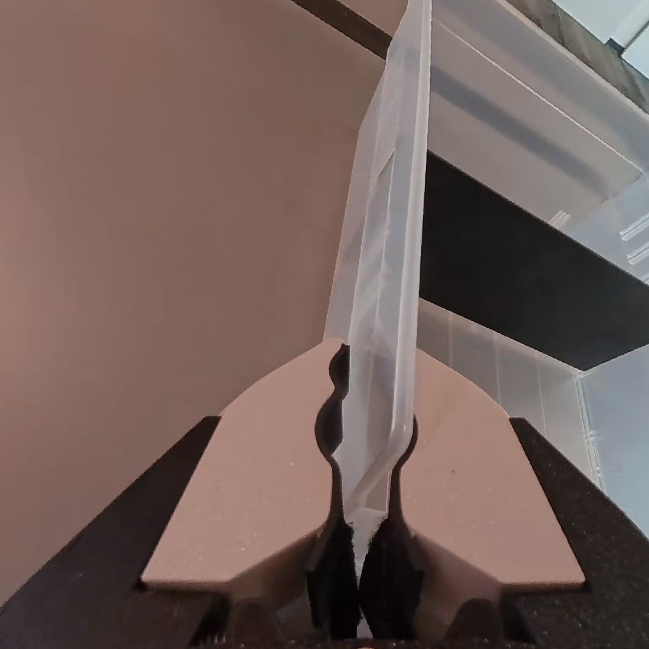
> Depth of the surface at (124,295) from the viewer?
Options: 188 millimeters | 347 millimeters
188 millimeters
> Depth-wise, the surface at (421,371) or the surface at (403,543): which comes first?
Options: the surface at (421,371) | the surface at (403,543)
the surface at (403,543)
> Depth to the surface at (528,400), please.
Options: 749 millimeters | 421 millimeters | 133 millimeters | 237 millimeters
237 millimeters
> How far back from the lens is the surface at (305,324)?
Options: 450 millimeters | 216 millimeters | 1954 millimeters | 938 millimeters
216 millimeters
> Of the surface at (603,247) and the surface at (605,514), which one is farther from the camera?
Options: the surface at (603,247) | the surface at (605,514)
the surface at (603,247)
